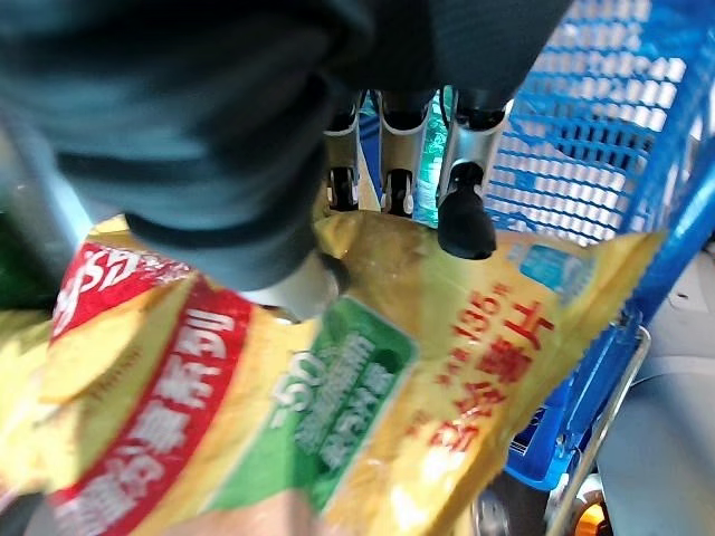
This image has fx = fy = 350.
I'm trying to tell which is farther from the camera, pixel 225,305 or pixel 446,463.
pixel 225,305
I'd like the distance from the camera to pixel 234,379. Report lengths in cm. Digits only.
13.8
whats closer to the camera pixel 350,108 or pixel 325,295
pixel 325,295
What's the spatial distance between pixel 487,260 and pixel 325,295 in cm? Digits only.
6.9
What is the depth value of pixel 313,343 in cm? Digits only.
13.3
Give the depth of pixel 487,260 relative to the camera. Report lengths in cm. Digits only.
13.3
